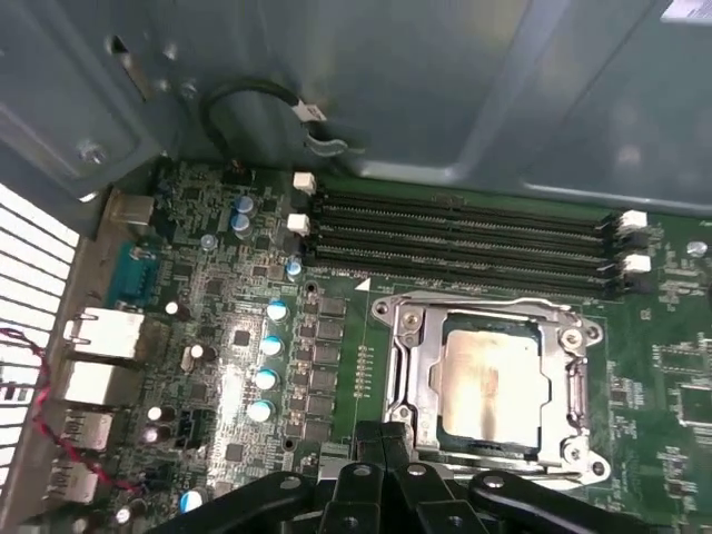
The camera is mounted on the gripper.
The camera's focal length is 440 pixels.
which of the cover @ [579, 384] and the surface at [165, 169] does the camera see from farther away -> the surface at [165, 169]
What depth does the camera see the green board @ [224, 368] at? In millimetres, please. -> around 186 mm
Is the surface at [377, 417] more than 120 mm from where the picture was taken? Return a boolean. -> true
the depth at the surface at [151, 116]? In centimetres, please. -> around 15.3 cm
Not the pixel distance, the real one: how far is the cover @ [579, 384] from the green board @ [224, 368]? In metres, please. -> around 0.149 m
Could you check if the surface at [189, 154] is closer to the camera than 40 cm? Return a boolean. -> true
